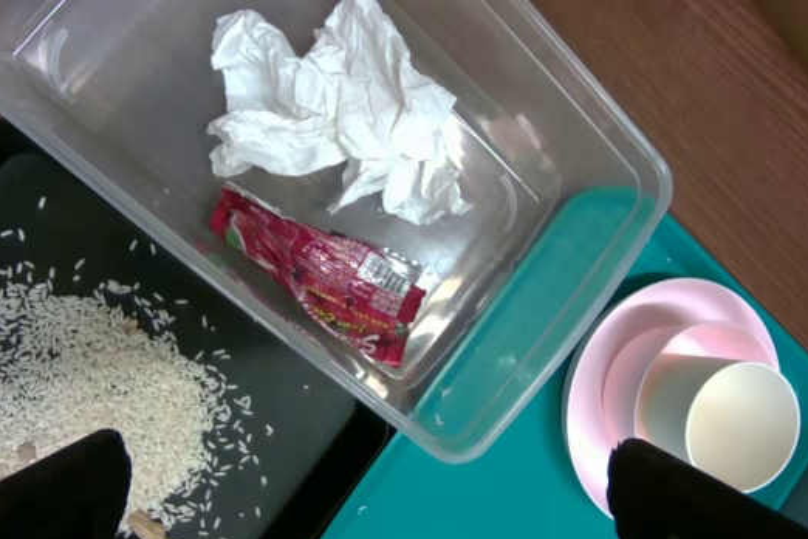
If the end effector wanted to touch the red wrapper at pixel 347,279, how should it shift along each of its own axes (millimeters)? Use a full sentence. In the end effector's own frame, reaching the red wrapper at pixel 347,279 takes a move of 15 mm left, 61 mm down and 203 mm forward.
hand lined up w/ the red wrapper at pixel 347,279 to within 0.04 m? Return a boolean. False
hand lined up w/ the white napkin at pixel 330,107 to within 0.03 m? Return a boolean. False
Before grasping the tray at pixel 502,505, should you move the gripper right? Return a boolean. True
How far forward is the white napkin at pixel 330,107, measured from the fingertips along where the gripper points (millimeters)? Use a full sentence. The approach depth from the fingertips to the white napkin at pixel 330,107 is about 204 mm.
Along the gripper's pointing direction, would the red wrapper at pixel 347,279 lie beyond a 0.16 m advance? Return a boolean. True
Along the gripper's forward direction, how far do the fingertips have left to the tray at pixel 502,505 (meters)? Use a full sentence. Projected onto the approach axis, the distance from the fingertips to the tray at pixel 502,505 comes to 0.178 m.
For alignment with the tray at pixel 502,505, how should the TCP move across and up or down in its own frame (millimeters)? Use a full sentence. The alignment correction needed for the tray at pixel 502,505 in the gripper's frame is 93 mm right and 227 mm down.
